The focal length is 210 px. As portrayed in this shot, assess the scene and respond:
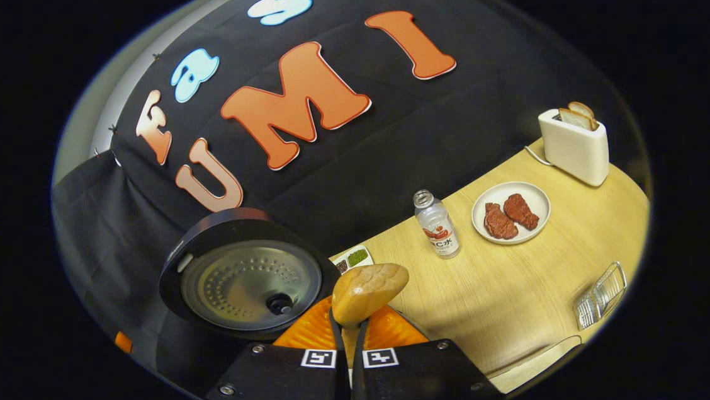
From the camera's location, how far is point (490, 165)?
60.3cm

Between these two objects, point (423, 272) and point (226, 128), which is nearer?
point (423, 272)

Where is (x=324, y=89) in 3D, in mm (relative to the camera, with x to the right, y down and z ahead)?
(-81, -350, 480)

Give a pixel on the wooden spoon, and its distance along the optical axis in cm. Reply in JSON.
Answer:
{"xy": [369, 285], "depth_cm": 9.3}

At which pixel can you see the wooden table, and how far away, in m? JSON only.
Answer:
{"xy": [508, 276], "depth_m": 0.282}

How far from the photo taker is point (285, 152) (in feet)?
1.890

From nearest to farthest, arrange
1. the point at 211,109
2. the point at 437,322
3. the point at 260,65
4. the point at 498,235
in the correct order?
the point at 437,322
the point at 498,235
the point at 260,65
the point at 211,109

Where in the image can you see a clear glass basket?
[600,295]

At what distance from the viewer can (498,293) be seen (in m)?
0.269

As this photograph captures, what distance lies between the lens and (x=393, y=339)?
7.8 centimetres

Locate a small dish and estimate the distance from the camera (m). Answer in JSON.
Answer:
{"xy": [351, 260], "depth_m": 0.620}

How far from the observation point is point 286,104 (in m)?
0.493

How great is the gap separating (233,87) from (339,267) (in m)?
0.744

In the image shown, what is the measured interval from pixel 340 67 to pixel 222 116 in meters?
0.399

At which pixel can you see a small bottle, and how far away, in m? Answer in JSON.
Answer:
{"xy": [437, 226], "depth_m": 0.378}

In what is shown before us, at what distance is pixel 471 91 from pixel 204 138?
90.0 centimetres

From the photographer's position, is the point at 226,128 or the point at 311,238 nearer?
the point at 226,128

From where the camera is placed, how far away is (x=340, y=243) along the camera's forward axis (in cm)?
77.3

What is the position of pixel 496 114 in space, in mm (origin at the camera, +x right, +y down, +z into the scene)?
(496, -340, 508)

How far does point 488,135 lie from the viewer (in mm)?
548

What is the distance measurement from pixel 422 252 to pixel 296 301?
363 mm

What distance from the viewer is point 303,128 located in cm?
54.0
